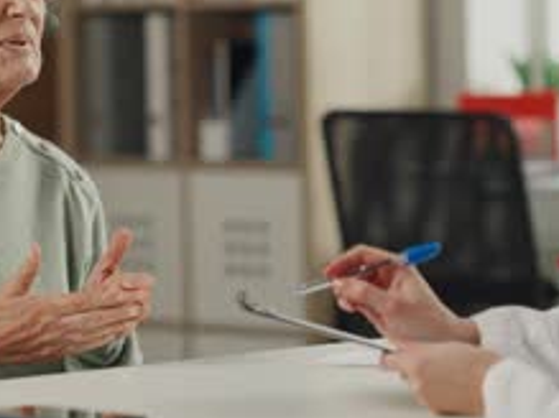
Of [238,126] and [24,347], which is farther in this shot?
[238,126]

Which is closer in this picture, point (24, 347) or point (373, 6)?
point (24, 347)

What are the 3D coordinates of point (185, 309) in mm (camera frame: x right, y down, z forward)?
(-225, 240, 6486)

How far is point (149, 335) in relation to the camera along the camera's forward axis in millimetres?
6540

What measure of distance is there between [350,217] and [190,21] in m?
1.11

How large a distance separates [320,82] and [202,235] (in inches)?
18.7

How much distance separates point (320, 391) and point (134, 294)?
330 mm

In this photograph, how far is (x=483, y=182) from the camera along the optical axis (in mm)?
5303

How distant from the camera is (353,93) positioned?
20.9ft

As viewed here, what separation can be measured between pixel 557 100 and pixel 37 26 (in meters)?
2.92

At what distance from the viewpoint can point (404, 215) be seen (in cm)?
538

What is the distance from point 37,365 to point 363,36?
10.5ft

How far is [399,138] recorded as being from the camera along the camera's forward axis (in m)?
5.38

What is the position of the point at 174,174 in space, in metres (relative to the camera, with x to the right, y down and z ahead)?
(-0.25, -0.08, 6.45)

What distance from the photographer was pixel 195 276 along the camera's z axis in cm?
646

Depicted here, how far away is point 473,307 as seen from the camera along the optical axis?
5313 mm

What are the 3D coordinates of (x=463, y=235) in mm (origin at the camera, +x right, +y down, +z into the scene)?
(358, 52, 5328)

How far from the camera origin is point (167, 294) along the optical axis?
21.4 feet

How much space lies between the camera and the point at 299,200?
6265 millimetres

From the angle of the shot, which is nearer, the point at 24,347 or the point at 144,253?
the point at 24,347

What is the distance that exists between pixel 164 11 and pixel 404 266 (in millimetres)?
3624
